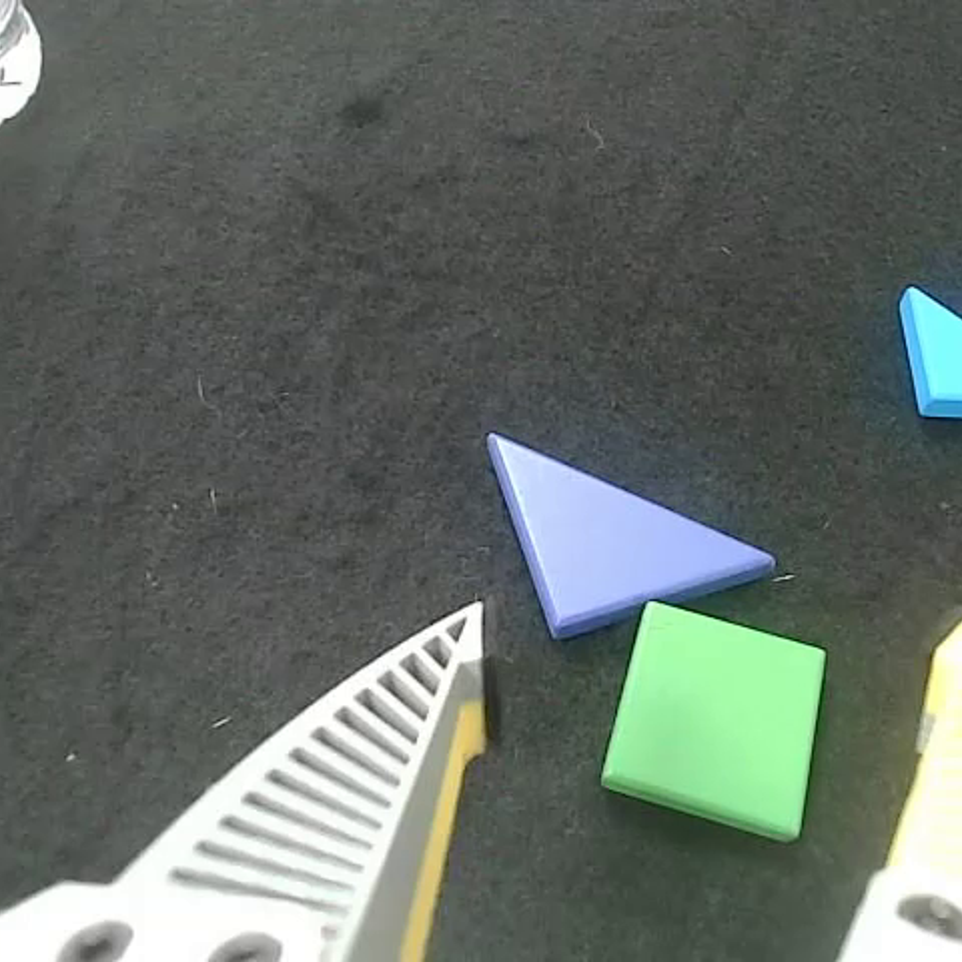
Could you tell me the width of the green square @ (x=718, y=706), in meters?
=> 0.034
